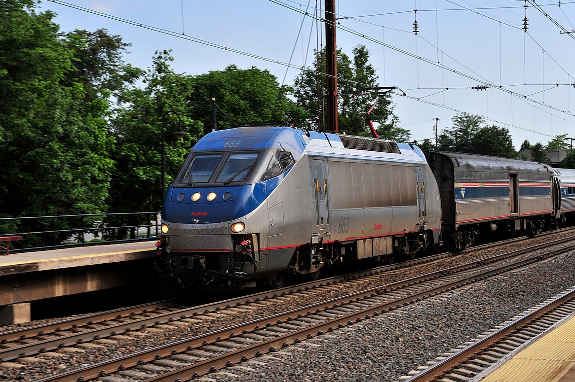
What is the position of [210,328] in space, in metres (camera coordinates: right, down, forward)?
(-1.25, 2.24, 10.39)

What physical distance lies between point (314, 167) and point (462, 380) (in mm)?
7520

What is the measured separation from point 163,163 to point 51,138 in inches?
181

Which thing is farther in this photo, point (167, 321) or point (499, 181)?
point (499, 181)

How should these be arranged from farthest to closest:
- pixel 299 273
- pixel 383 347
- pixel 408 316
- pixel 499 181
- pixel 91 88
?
pixel 91 88, pixel 499 181, pixel 299 273, pixel 408 316, pixel 383 347

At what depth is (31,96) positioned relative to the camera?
24.1 meters

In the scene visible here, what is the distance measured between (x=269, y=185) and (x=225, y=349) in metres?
4.55

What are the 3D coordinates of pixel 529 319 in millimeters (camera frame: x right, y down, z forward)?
(4215, 2240, 11128)

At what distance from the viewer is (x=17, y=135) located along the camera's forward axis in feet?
78.6

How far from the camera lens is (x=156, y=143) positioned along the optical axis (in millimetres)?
34854

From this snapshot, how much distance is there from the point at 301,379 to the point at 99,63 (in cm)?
5298

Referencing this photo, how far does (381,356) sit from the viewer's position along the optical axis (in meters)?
8.90

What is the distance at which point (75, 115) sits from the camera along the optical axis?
26193 millimetres

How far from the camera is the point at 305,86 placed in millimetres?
60230

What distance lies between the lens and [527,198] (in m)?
30.2

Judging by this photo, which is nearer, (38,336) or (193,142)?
(38,336)

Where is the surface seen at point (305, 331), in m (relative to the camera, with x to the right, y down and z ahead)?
(0.28, 2.21, 10.05)

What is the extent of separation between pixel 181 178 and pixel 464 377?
7.77m

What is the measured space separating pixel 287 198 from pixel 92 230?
7041mm

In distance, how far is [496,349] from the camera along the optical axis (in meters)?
9.22

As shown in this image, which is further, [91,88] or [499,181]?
[91,88]

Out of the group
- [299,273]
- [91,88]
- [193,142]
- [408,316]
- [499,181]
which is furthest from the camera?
[91,88]

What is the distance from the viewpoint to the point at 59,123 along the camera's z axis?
2553 cm
